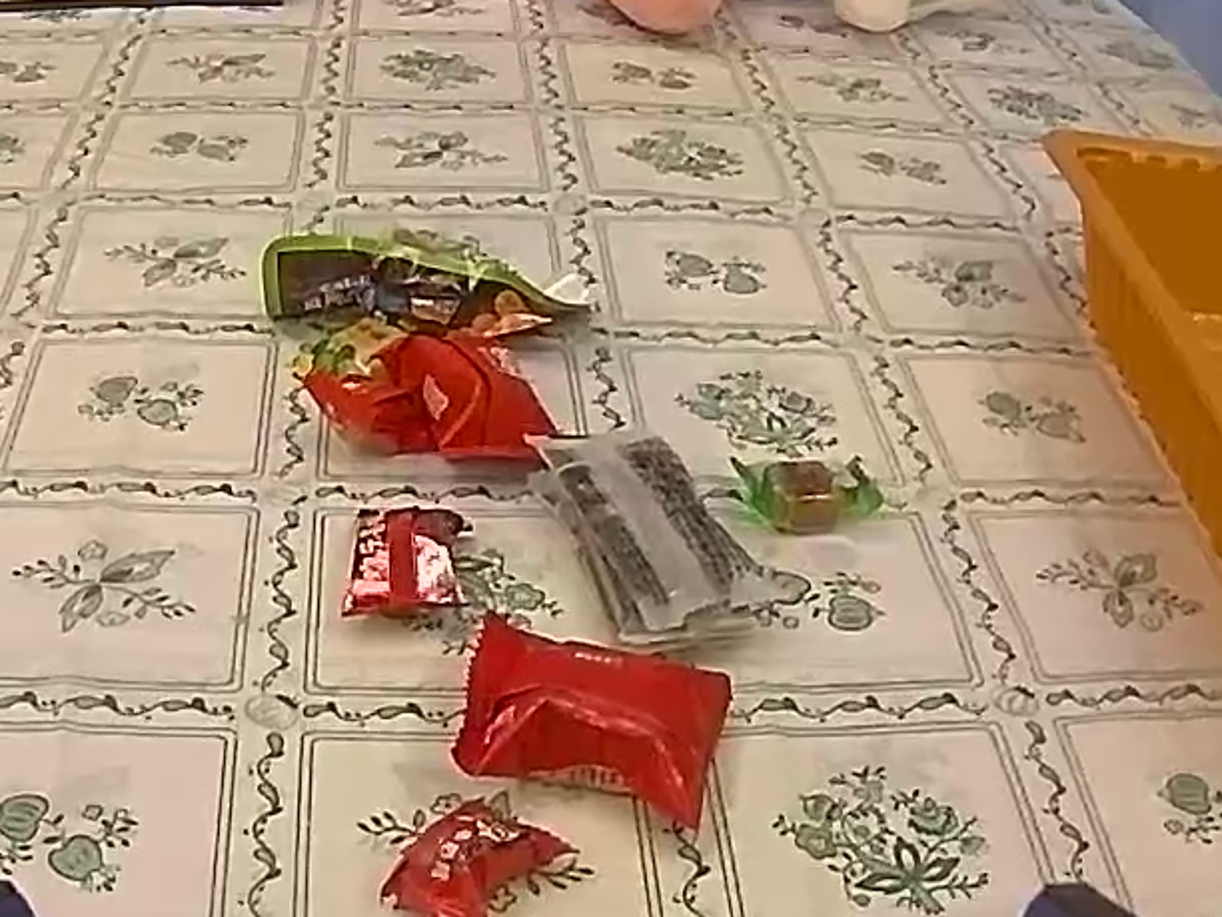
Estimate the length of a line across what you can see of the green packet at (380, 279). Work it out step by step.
Actual size ≈ 10.3 cm
Endpoints: (263, 269), (571, 296)
Apparent size = √((571 − 263)² + (296 − 269)²) = 309 px
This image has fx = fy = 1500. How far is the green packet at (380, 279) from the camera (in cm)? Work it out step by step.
Depth = focal length × actual size / apparent size = 1500 × 10.3 / 309 = 50.0 cm
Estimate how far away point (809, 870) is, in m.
0.35
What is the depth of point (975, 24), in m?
0.80
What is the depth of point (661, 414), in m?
0.49
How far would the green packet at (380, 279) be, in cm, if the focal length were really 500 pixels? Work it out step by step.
Depth = focal length × actual size / apparent size = 500 × 10.3 / 309 = 16.7 cm
